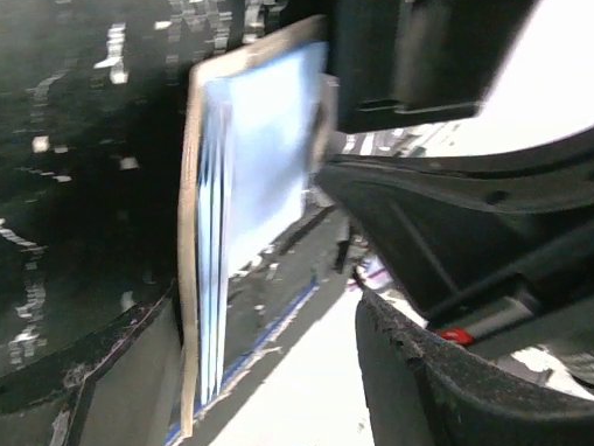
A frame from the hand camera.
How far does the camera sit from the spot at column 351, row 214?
0.230m.
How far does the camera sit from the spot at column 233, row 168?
0.201m.
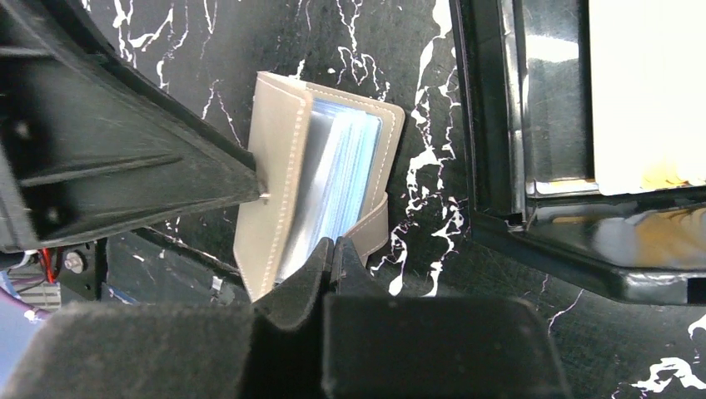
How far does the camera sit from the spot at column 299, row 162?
0.154m.
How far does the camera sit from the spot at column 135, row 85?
0.153m.
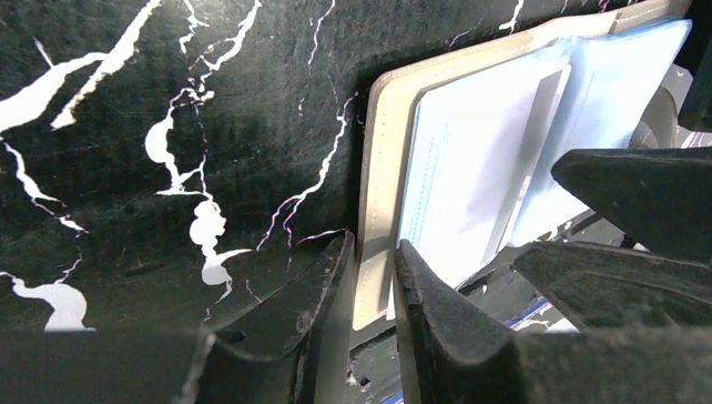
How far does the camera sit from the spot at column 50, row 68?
0.076m.
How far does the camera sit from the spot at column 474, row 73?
0.128m.
